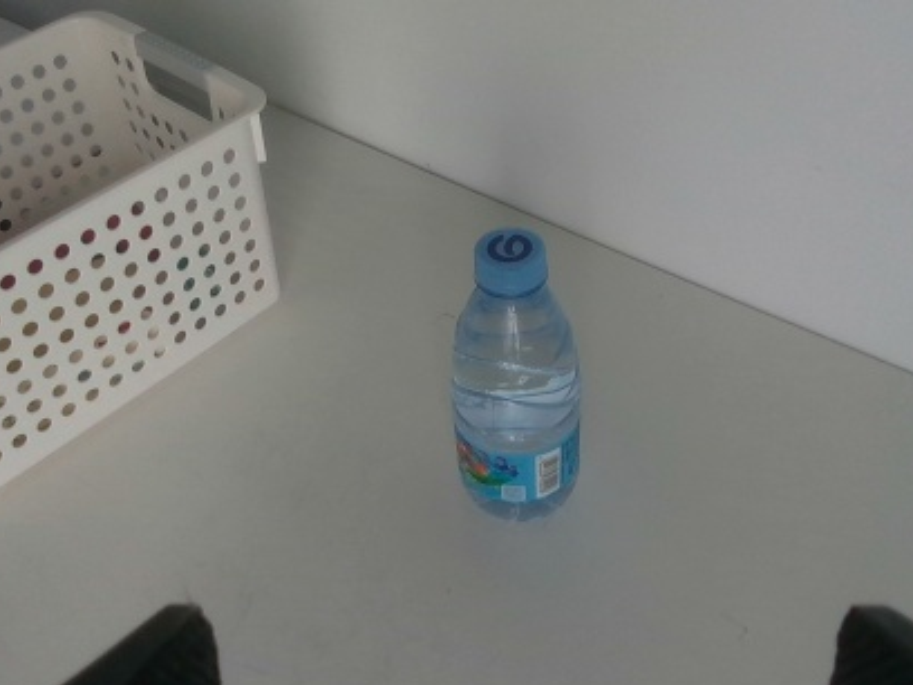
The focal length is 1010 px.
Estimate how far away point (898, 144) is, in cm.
51.7
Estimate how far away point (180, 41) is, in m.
0.88
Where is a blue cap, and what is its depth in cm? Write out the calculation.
Location: (509, 247)
Endpoints: (475, 263), (547, 263)
Size in pixels = 547 − 475 = 72 px
True size ≈ 3.1 cm
Distance from the camera = focal length × true size ÷ size in pixels = 1010 × 3.1 ÷ 72 = 43.5 cm
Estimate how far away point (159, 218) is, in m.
0.55
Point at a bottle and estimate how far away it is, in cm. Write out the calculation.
Location: (513, 348)
Endpoints: (453, 373), (578, 373)
Size in pixels = 578 − 453 = 125 px
True size ≈ 6.0 cm
Distance from the camera = focal length × true size ÷ size in pixels = 1010 × 6.0 ÷ 125 = 48.5 cm
